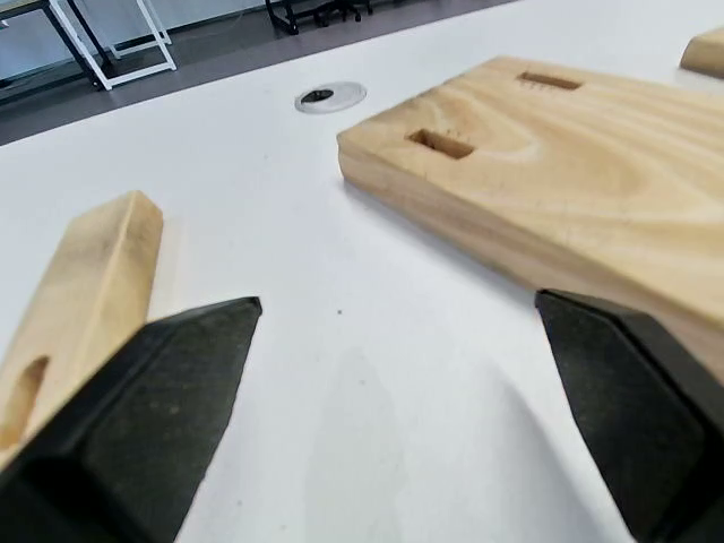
pixel column 256, row 411 observed depth (cm): 12.6
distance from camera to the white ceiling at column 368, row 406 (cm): white ceiling not visible
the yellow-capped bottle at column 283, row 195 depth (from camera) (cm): no yellow-capped bottle in this image
depth of pixel column 491, row 122 (cm): 18.2
